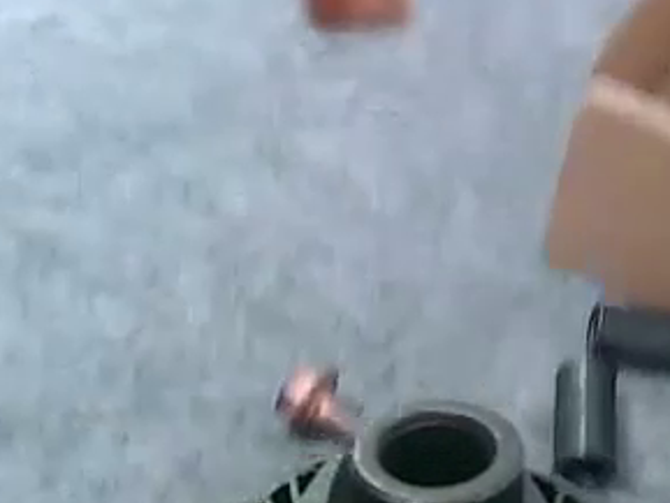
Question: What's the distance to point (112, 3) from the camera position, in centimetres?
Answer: 43 centimetres.

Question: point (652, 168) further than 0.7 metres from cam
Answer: Nope.

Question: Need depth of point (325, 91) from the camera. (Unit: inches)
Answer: 16 inches.

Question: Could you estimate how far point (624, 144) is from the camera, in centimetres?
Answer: 30 centimetres.

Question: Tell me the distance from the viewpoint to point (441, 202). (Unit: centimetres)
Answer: 36 centimetres.

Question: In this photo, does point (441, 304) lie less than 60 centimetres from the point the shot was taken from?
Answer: Yep.

